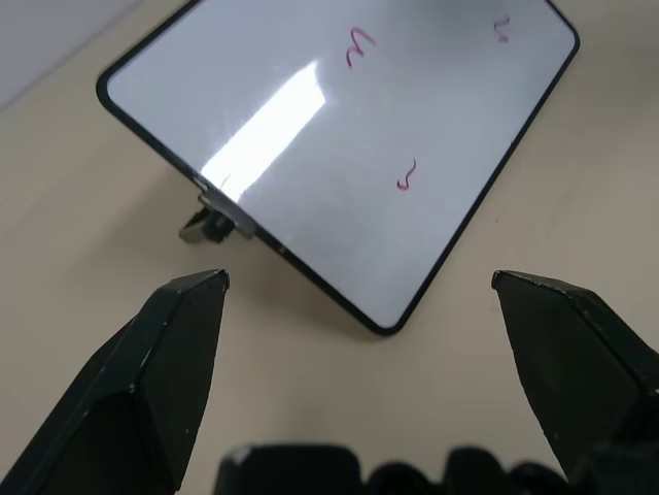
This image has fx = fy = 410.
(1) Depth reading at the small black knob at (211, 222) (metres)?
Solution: 0.183 meters
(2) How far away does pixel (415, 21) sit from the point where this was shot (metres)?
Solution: 0.251 meters
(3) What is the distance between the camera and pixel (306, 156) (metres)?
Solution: 0.215 meters
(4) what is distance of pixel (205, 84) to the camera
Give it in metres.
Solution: 0.200 meters
